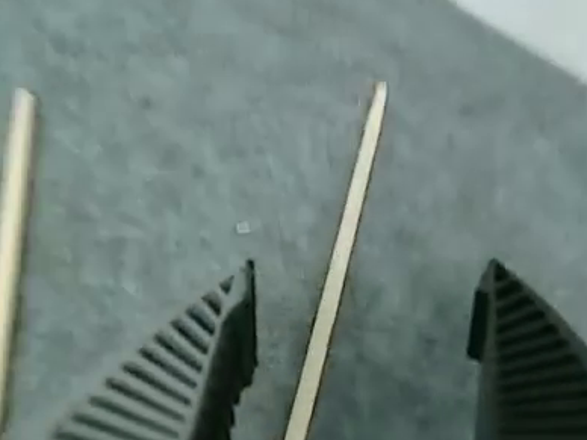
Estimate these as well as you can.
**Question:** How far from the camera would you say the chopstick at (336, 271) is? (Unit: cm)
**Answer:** It's 23.9 cm away.

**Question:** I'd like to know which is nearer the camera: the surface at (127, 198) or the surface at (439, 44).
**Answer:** Pretty sure it's the surface at (127, 198).

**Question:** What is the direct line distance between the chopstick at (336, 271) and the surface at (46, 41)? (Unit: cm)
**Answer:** Best guess: 13.3 cm.

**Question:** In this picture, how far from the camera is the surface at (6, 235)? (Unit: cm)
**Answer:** Estimated at 21.6 cm.

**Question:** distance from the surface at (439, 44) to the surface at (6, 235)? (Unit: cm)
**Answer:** Roughly 19.2 cm in a straight line.

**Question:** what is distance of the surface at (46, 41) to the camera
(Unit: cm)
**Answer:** The camera is 24.9 cm from the surface at (46, 41).

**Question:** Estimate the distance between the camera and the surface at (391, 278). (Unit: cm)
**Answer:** Its depth is about 24.4 cm.

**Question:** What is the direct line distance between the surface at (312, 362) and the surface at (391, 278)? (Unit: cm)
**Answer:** Roughly 4.3 cm.

